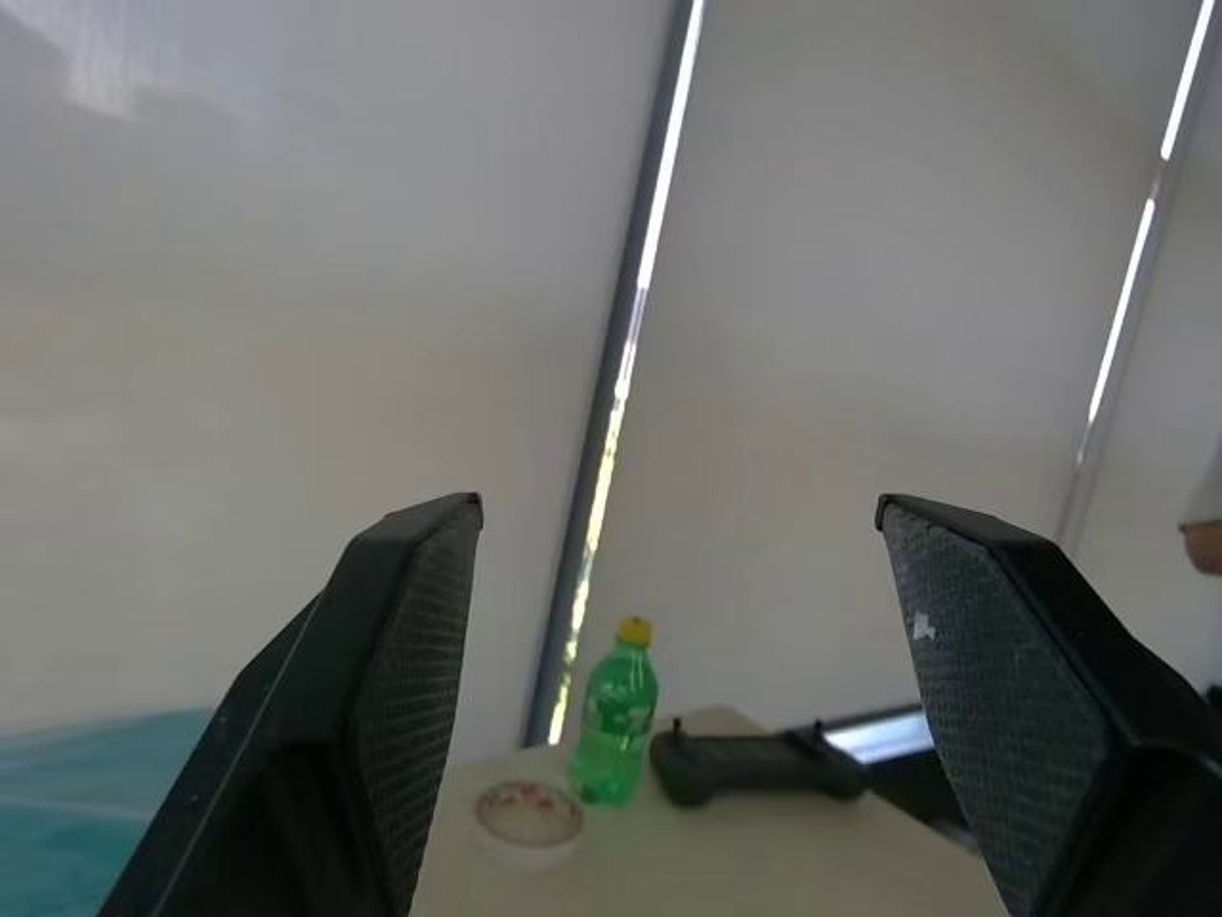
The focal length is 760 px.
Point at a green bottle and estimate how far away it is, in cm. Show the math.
Pixel: (615, 709)
Opposite edges: (600, 803), (636, 617)
Size in the image = √((636 − 600)² + (803 − 617)²) = 189 px
Real size ≈ 16.0 cm
Distance = focal length × real size / size in the image = 760 × 16.0 / 189 = 64.3 cm
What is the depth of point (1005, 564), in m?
0.07
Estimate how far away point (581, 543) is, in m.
0.97
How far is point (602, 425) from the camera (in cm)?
94.1
